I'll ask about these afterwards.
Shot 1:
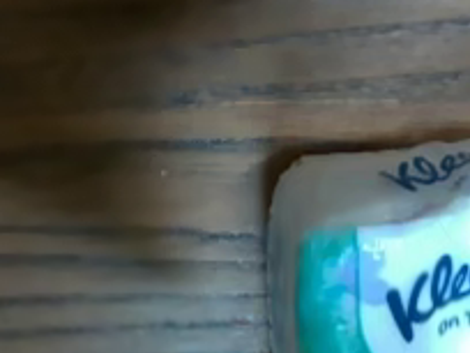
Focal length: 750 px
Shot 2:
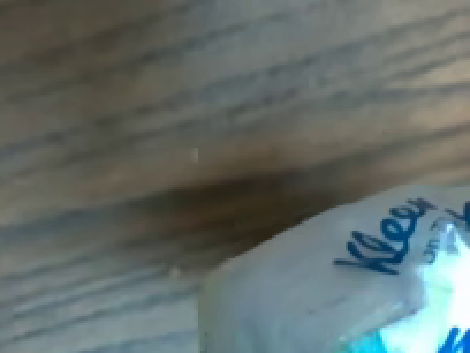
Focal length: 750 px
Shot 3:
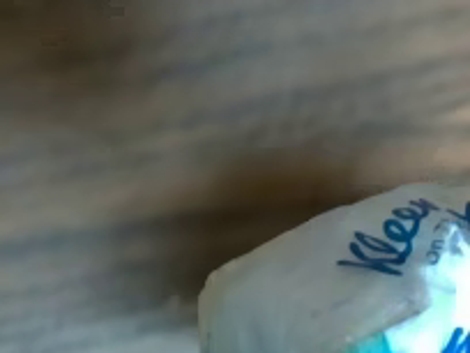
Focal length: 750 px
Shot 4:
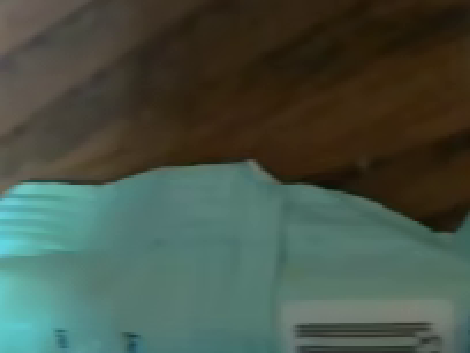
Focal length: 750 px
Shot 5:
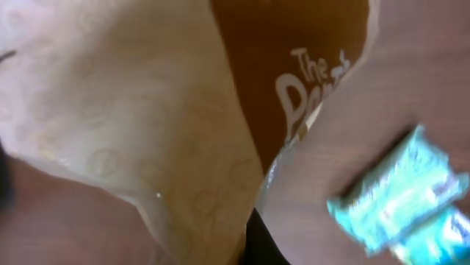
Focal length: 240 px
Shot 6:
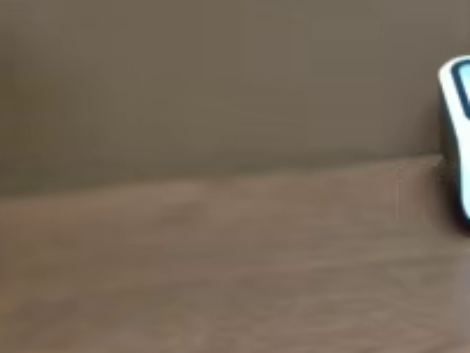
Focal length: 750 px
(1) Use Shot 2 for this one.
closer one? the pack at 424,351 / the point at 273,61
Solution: The pack at 424,351.
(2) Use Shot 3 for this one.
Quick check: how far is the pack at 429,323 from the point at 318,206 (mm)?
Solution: 71 millimeters.
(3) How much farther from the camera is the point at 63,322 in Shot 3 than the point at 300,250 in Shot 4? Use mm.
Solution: 67 millimeters.
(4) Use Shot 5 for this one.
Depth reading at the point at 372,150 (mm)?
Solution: 254 millimeters.
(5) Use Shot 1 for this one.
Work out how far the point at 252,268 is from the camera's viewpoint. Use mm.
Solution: 114 millimeters.
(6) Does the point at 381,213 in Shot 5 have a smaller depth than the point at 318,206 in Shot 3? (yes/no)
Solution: No.
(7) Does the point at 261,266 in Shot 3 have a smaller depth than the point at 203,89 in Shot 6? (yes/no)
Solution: Yes.
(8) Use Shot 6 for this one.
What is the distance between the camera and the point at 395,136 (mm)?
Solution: 618 millimeters.
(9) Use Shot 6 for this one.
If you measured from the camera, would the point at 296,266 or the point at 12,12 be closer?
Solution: The point at 296,266.
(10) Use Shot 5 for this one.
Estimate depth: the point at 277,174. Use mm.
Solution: 277 millimeters.
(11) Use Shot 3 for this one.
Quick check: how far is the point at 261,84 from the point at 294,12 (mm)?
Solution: 13 millimeters.
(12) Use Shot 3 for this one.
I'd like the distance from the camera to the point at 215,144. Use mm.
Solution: 138 millimeters.
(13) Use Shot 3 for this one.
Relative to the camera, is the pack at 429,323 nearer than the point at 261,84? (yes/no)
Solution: Yes.
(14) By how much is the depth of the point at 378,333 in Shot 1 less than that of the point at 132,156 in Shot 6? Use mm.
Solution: 548 millimeters.
